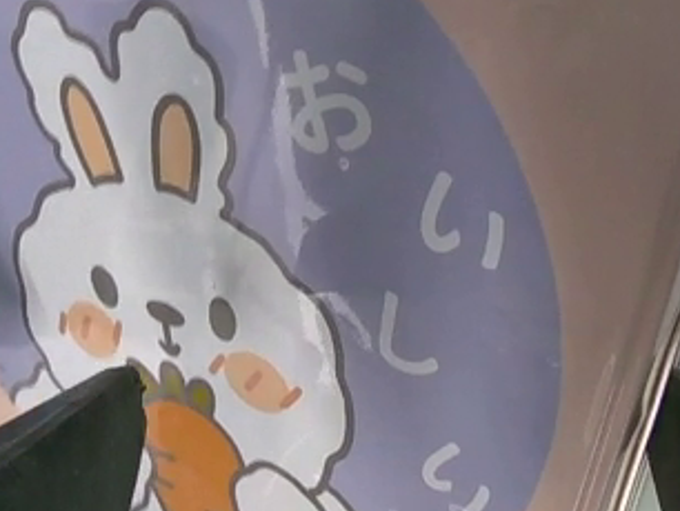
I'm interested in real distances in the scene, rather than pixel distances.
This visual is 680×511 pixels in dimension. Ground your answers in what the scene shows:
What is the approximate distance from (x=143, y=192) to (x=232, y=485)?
68mm

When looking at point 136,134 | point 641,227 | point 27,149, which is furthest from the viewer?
point 27,149

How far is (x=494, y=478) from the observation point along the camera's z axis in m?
0.150

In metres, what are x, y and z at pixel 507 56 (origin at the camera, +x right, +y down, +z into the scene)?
(0.023, -0.027, 0.118)

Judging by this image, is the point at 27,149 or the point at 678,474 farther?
the point at 27,149

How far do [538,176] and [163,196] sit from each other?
78 mm

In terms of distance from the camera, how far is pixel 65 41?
0.548ft

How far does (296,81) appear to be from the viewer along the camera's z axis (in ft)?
0.461

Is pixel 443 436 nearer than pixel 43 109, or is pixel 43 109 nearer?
pixel 443 436

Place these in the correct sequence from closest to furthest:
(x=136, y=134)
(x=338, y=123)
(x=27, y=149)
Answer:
(x=338, y=123)
(x=136, y=134)
(x=27, y=149)

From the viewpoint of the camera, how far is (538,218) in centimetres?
12.5

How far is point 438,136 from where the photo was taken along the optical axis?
0.423 feet

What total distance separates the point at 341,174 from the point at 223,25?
0.101ft

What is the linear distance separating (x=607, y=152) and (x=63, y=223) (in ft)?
0.399

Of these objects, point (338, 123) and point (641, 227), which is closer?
point (641, 227)

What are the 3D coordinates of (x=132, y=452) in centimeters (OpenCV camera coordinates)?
(-3.4, 3.3, 14.5)

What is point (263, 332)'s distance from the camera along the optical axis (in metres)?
0.169

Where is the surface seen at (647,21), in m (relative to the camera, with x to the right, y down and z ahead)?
(0.038, -0.029, 0.105)

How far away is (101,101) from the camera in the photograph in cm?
16.8

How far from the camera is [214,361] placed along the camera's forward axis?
0.593ft

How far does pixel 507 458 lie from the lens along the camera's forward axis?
0.481 feet

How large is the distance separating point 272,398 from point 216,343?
0.63 inches

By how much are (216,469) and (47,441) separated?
86 millimetres
